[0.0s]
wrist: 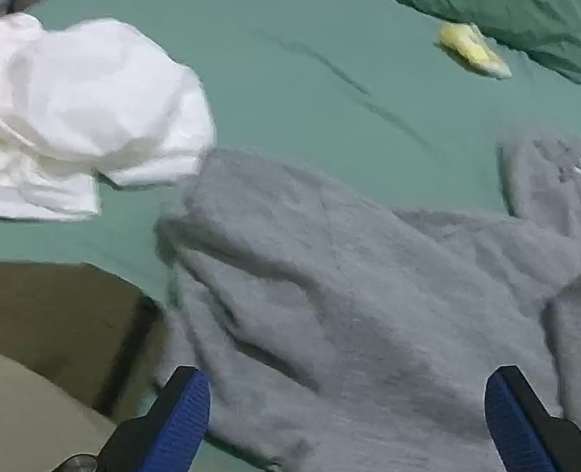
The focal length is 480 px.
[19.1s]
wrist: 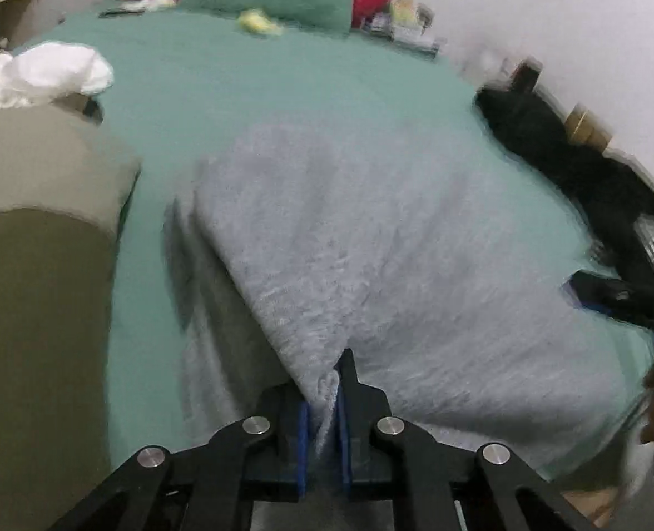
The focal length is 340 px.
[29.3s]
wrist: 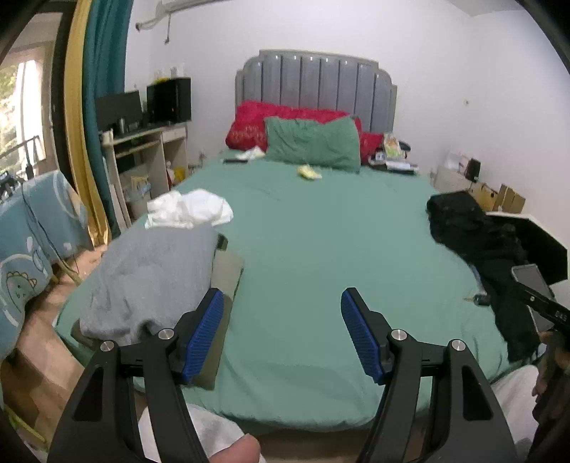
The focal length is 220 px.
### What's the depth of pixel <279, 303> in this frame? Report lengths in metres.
0.448 m

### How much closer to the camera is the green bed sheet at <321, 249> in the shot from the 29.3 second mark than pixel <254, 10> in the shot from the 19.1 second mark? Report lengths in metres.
0.261 m

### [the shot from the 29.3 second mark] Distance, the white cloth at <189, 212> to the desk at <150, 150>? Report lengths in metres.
1.402 m

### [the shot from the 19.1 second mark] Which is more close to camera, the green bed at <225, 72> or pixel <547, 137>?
the green bed at <225, 72>

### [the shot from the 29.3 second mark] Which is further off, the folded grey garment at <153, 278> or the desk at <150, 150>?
the desk

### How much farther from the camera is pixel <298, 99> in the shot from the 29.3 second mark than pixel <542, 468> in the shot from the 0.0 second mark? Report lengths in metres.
1.616 m

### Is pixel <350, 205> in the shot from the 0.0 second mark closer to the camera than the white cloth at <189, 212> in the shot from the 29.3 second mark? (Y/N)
Y

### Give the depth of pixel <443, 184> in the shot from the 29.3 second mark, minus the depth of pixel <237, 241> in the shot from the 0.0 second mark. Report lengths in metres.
1.616 m

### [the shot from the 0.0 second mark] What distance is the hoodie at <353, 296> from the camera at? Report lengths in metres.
0.248 m

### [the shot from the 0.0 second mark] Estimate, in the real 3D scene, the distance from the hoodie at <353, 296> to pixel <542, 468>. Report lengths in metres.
0.179 m

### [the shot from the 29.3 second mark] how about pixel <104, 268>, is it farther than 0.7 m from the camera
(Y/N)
N

